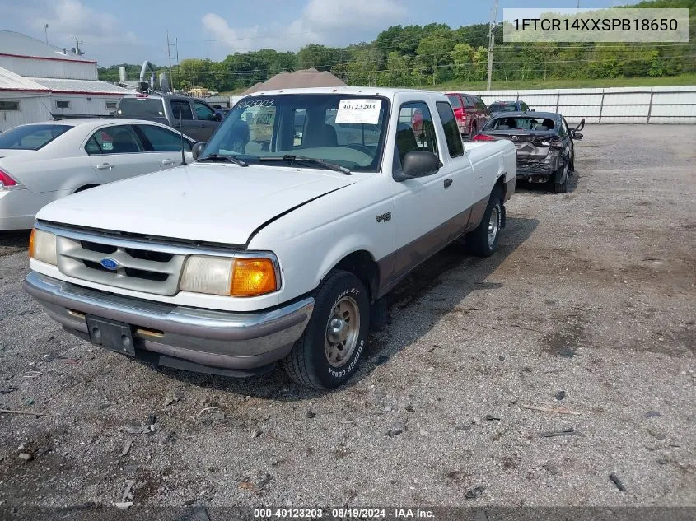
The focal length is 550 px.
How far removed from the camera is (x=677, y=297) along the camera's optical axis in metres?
5.23

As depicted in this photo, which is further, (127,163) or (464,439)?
(127,163)

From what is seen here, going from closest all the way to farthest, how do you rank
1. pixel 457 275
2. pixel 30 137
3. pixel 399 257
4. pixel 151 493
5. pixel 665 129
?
1. pixel 151 493
2. pixel 399 257
3. pixel 457 275
4. pixel 30 137
5. pixel 665 129

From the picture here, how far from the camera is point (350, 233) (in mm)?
3404

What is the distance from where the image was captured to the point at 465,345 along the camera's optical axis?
4254 mm

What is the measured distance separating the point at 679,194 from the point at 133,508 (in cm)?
1094

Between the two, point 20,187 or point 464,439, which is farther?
point 20,187

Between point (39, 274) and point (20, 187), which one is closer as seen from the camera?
point (39, 274)

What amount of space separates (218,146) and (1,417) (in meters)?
2.49

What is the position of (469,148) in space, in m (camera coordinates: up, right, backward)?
(1.28, 1.39, -6.25)

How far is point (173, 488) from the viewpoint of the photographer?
2.73 m

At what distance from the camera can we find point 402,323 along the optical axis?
4.70 meters

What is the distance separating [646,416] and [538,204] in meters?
7.22

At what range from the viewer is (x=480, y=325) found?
4.63 m

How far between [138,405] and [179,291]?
103cm

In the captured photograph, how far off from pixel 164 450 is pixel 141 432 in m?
0.25

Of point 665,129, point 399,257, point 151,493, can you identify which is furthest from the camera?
point 665,129

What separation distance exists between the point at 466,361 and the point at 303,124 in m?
2.20

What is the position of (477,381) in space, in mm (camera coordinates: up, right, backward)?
(-818, 873, -3701)

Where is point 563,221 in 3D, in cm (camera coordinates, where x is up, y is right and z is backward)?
(60, 337, -855)

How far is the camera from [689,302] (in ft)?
16.7

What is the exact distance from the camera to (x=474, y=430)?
10.4 feet

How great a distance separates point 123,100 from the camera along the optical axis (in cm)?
1474
